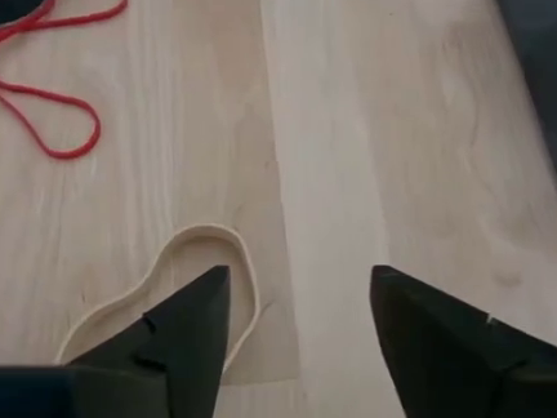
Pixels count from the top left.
Query: Say the depth of the spot at pixel (386, 370). Use cm. Tell me briefly.
Result: Maybe 16.8 centimeters.
Query: How much farther off is the spot at pixel (548, 78) than the spot at pixel (209, 203) (cm)? Answer in a sentence.
Result: Depth difference is 3.3 centimeters.
Query: What depth does the camera see the spot at pixel (38, 210) at (cm)? Tell me briefly.
Result: About 16.8 centimeters from the camera.
Query: How much distance separates the camera from the spot at pixel (311, 50) (cm)? Tell me briefly.
Result: Estimated at 22.5 centimeters.
Query: Which one's further back, the spot at pixel (383, 250) or the spot at pixel (205, 19)? Answer in a sentence.
Result: It would be the spot at pixel (205, 19).
Query: Please compute the straight-line distance between the spot at pixel (38, 210) and the spot at pixel (205, 19). Use cm. Tell me briefly.
Result: Somewhere around 13.0 centimeters.
Query: How long would a straight line from the spot at pixel (548, 78) to the spot at pixel (209, 203) be (cm)? Answer in a sentence.
Result: It's about 18.1 centimeters.
